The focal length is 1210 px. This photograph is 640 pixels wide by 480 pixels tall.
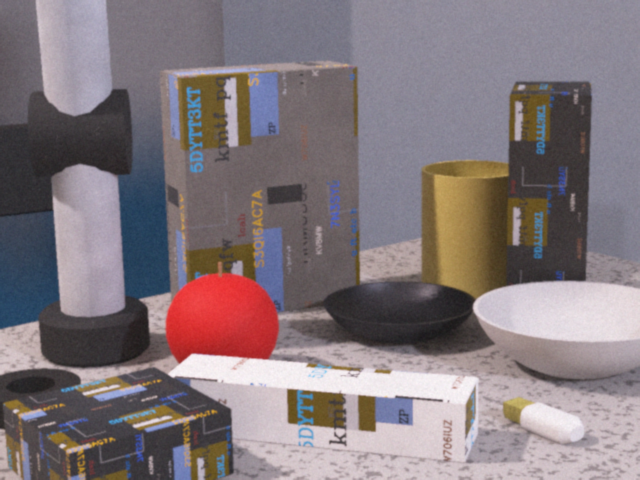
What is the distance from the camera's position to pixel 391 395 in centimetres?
71.9

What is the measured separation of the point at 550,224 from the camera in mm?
943

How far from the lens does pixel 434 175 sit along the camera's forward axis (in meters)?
1.04

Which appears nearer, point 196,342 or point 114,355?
point 196,342

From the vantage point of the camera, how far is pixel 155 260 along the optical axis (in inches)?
119.13

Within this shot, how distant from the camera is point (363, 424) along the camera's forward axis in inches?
28.62

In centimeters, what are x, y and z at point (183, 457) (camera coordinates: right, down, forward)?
(-7.7, 12.2, 68.2)

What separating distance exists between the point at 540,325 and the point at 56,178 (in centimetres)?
37.8

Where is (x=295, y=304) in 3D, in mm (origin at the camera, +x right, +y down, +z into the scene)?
(-21, 54, 1020)

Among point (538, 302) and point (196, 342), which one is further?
point (538, 302)

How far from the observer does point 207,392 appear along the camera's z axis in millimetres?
753

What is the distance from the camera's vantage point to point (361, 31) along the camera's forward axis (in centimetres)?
415.9

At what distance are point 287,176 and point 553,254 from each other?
22.3 cm

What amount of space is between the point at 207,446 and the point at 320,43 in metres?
3.61

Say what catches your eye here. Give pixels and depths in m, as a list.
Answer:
- box [341,406]: 0.728 m
- bowl [565,320]: 0.929 m

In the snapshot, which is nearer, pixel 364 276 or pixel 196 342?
pixel 196 342

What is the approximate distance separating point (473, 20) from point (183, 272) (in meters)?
3.19

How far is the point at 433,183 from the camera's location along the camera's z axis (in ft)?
3.41
